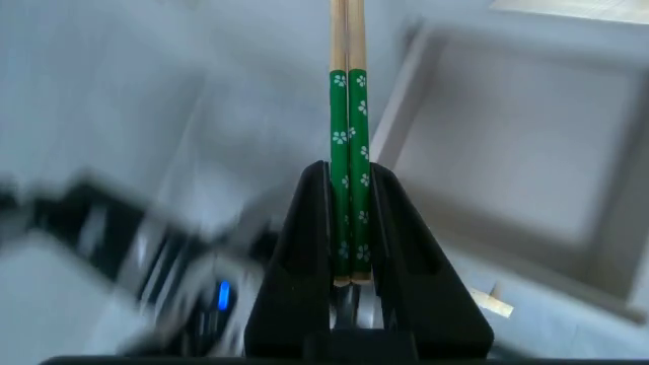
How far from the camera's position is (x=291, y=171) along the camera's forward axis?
107.2cm

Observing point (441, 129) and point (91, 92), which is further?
point (91, 92)

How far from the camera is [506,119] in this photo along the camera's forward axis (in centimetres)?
55.2

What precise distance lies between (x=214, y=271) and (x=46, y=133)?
2.337 feet

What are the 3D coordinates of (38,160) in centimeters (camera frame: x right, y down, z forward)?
(-75.5, -5.6, 87.2)

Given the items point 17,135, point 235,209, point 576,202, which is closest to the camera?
point 576,202

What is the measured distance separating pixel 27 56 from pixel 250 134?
59.4 centimetres

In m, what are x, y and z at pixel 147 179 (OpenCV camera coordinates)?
(-0.622, -0.006, 1.175)

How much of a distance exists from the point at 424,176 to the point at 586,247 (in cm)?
25.8

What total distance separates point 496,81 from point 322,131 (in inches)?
21.97

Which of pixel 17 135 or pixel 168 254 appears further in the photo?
pixel 17 135

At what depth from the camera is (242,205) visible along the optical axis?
3.704 feet

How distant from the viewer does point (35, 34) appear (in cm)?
76.1

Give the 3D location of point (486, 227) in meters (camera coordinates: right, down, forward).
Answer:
(0.270, 0.076, 0.544)

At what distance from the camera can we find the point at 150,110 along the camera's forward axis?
1066mm

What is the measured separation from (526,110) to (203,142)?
1.028 metres

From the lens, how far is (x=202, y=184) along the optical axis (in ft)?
3.958

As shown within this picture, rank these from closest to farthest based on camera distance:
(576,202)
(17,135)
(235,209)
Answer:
1. (576,202)
2. (17,135)
3. (235,209)

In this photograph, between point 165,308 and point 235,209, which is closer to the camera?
point 165,308

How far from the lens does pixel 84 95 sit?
0.896 m

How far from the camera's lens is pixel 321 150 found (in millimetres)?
1033

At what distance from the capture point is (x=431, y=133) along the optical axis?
59.2 centimetres

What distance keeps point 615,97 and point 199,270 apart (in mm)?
692
